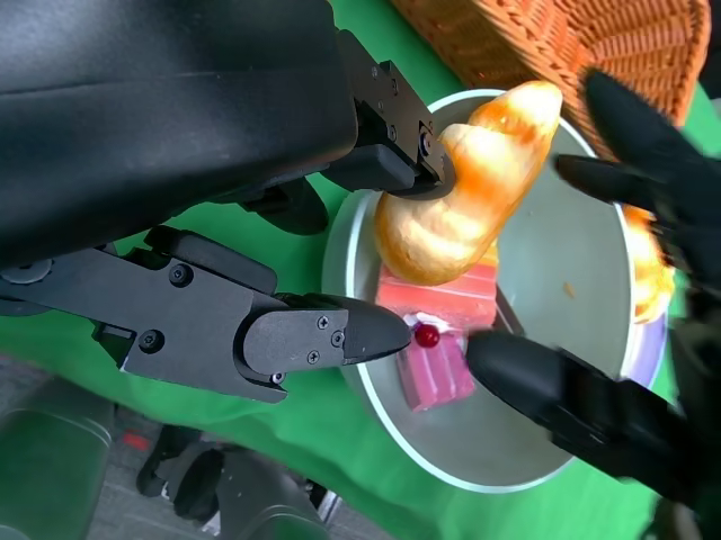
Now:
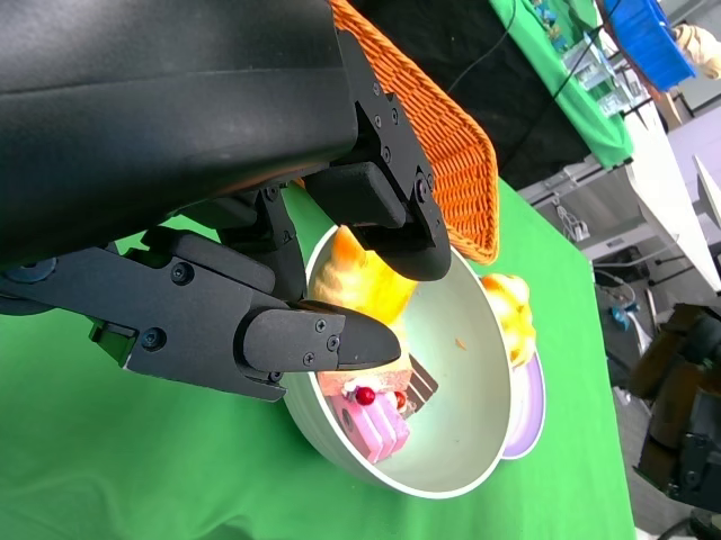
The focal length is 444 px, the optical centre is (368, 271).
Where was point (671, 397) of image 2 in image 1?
out of view
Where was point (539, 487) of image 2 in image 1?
hidden
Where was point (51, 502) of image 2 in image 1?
[70, 353]
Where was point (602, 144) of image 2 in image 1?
out of view
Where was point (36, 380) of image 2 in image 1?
hidden
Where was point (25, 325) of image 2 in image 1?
hidden
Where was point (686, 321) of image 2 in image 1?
out of view
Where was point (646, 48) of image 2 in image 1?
out of view
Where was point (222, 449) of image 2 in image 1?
hidden
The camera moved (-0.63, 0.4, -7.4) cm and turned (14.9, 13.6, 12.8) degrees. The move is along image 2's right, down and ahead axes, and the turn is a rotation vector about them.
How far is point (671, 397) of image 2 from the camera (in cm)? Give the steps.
Match in image 1: out of view, so can't triangulate
Depth by eye: about 26.5 cm
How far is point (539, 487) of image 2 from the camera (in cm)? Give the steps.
Match in image 1: hidden, so can't triangulate
Depth by eye: about 48.9 cm
